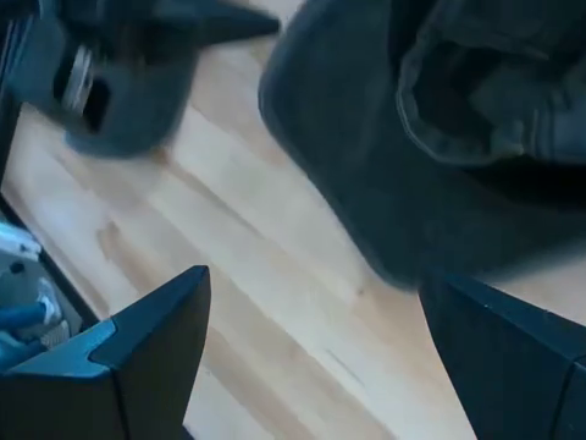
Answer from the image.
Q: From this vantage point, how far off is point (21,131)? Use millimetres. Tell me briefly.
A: Close to 450 mm.
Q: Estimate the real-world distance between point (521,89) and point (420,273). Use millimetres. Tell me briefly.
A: Just about 104 mm.
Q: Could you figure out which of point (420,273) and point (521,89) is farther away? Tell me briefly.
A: Point (420,273), I'd say.
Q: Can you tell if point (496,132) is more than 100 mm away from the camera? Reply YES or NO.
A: YES.
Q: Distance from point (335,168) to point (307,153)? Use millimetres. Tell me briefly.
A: Looks like 22 mm.
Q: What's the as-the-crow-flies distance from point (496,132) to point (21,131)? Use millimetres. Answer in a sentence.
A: My estimate is 490 mm.
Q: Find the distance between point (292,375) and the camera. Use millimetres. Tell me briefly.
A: Approximately 275 mm.
